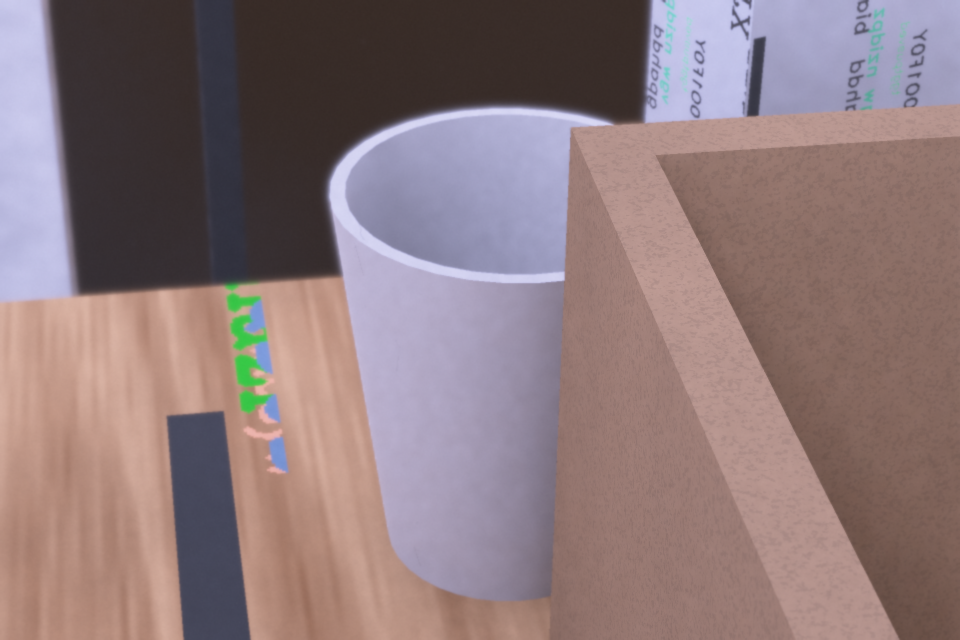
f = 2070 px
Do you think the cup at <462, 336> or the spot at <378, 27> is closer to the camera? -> the cup at <462, 336>
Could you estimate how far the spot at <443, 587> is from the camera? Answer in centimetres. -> 41.9 cm
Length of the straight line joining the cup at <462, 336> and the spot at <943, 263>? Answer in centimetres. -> 8.7 cm
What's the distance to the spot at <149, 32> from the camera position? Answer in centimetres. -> 264.0 cm
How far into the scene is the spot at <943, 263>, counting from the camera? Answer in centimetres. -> 34.1 cm
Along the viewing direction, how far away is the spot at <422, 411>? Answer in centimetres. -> 39.0 cm
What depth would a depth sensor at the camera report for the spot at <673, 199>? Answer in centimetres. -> 30.9 cm
